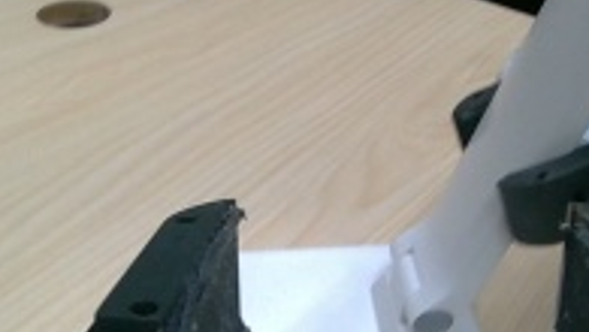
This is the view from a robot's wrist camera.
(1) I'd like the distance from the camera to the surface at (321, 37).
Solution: 47.0 cm
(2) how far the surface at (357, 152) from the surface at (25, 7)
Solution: 27.4 cm
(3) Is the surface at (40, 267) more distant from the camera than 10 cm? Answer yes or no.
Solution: yes
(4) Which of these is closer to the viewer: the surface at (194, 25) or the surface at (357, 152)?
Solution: the surface at (357, 152)
